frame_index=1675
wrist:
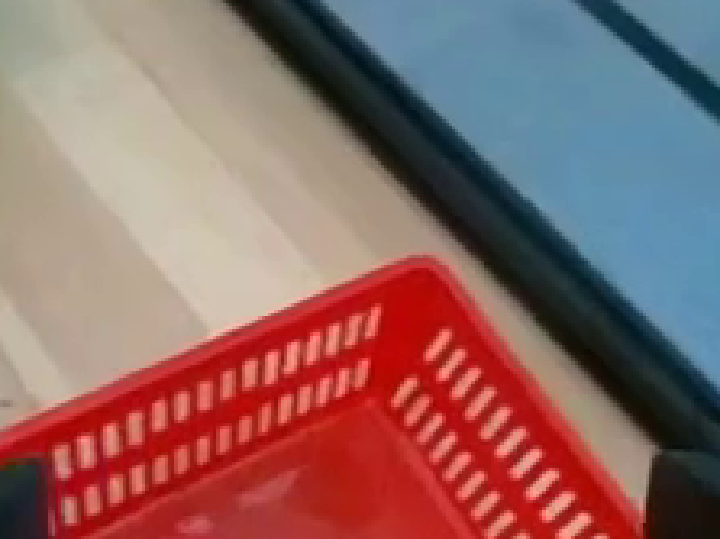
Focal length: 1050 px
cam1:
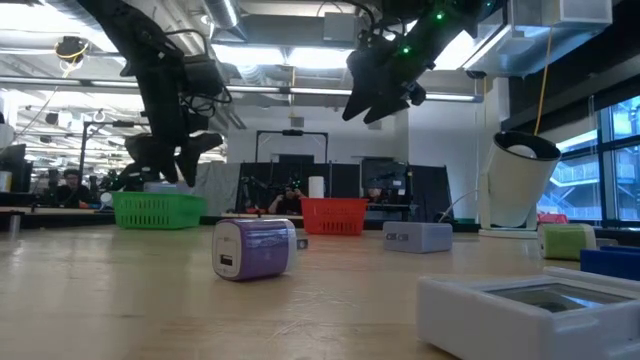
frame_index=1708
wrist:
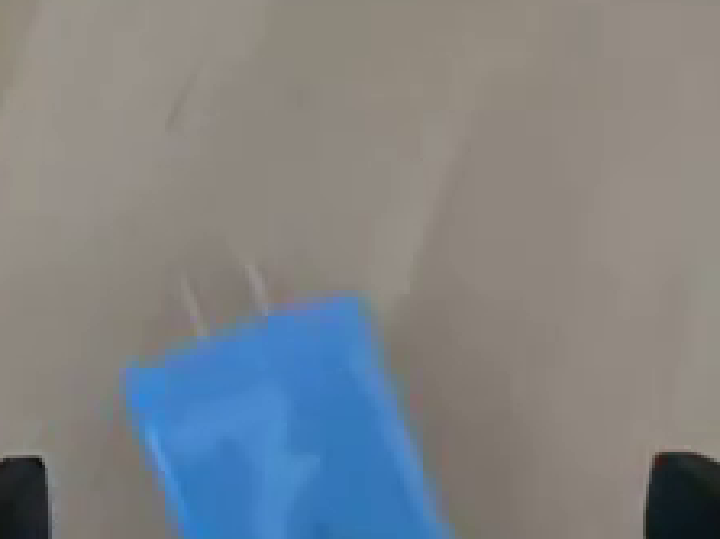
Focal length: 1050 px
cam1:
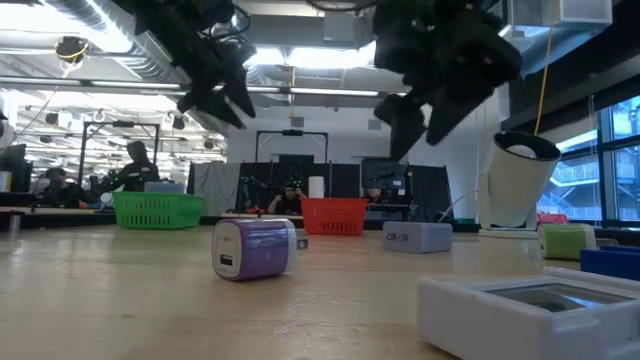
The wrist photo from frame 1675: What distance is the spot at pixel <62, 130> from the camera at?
It's about 14.7 in away.
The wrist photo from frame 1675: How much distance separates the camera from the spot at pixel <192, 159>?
It's 14.9 in away.
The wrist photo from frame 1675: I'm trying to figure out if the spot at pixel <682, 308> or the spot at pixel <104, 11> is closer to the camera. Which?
That would be the spot at pixel <104, 11>.
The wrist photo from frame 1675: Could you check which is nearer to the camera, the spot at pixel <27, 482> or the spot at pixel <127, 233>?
That's the spot at pixel <27, 482>.
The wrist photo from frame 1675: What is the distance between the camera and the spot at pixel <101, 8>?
About 16.3 in.
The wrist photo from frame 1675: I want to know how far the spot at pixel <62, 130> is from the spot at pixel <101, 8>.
That's roughly 2.7 in.
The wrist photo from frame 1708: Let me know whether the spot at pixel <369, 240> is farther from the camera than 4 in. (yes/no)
yes
